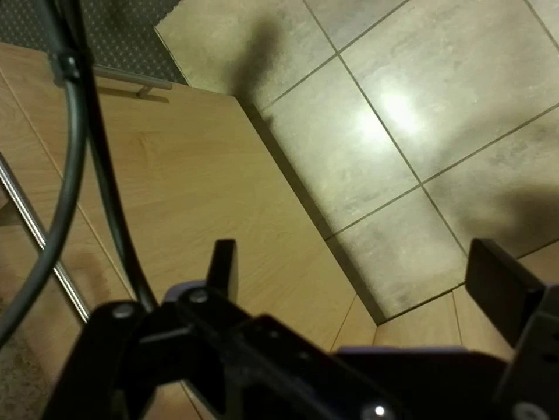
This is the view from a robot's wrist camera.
<question>Is it point (287, 238) or the drawer handle near (23, 207) that's farther from the camera?</question>
<answer>point (287, 238)</answer>
<question>checking depth order, point (50, 290) or point (92, 359) nearer the camera?</question>
<answer>point (92, 359)</answer>
<question>Depth of point (225, 175) from the viewer (m)?</question>
<answer>approx. 0.685 m</answer>
